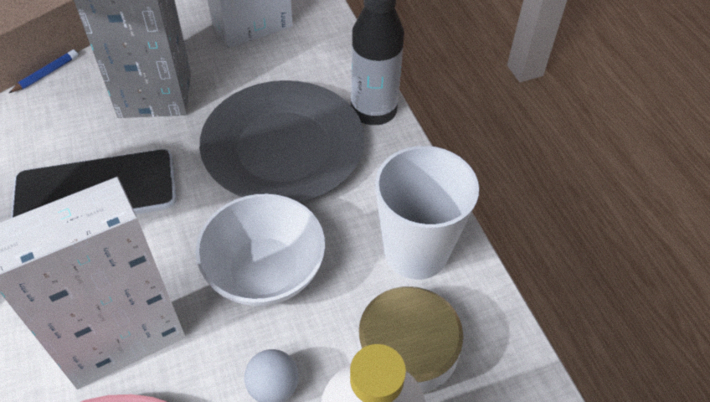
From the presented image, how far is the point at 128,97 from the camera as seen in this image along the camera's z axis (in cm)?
72.0

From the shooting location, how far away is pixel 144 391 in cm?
56.5

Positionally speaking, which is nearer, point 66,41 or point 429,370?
point 429,370

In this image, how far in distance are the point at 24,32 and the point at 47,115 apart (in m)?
0.09

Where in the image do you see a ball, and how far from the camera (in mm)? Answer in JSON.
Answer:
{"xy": [271, 376], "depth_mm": 531}

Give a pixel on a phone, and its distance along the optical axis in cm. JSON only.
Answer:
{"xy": [132, 170], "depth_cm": 69.1}

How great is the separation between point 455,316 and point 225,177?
0.26 m

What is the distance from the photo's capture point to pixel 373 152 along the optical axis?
0.72 m

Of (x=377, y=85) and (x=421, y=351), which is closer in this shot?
(x=421, y=351)

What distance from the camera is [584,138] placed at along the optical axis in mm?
1917

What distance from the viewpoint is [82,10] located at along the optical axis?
63.0 centimetres

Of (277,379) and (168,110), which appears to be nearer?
(277,379)

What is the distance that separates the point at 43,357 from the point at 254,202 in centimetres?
21.9

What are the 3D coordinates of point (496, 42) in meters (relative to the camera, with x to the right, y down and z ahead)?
(0.437, -0.489, 2.150)

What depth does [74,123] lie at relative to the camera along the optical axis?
0.74 meters

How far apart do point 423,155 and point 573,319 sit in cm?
112.5

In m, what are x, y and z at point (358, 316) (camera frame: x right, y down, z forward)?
(0.003, 0.100, 0.608)

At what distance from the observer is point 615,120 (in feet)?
6.43

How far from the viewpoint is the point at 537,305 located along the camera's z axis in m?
1.61
